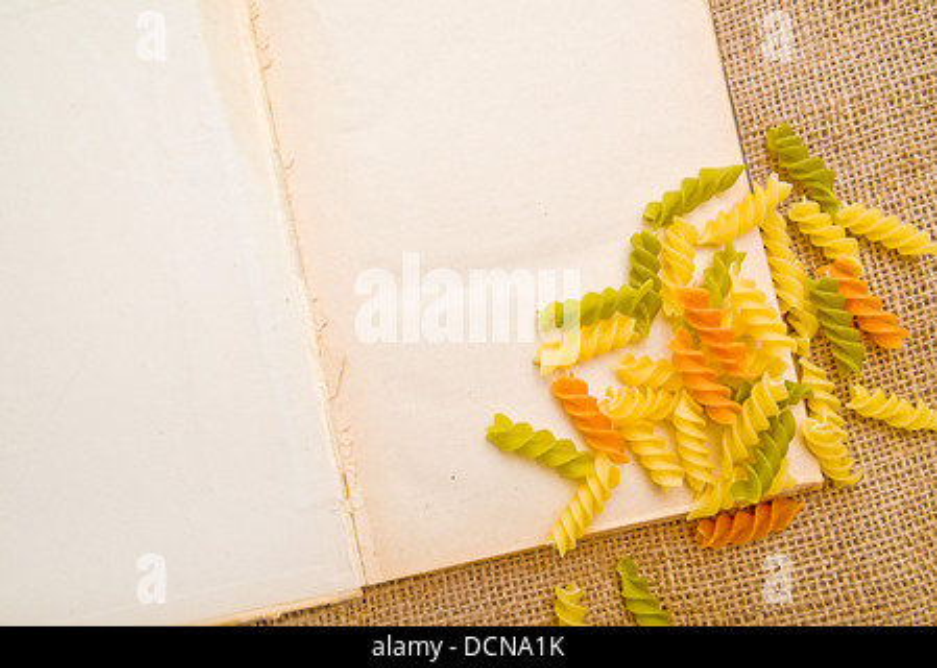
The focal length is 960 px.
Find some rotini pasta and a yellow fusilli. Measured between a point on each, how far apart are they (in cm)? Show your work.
Rotini pasta: pixel (789, 280), depth ≈ 31.0 cm
Yellow fusilli: pixel (585, 506), depth ≈ 30.0 cm
Offset across the image ≈ 9.8 cm
Depth offset = 31.0 − 30.0 = 1.0 cm
Total distance = √(offset across the image² + depth offset²) = √(9.8² + 1.0²) = 9.9 cm
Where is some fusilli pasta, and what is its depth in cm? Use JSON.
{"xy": [541, 447], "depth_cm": 30.2}
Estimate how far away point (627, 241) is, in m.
0.31
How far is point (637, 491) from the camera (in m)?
0.31
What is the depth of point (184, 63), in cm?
30.3
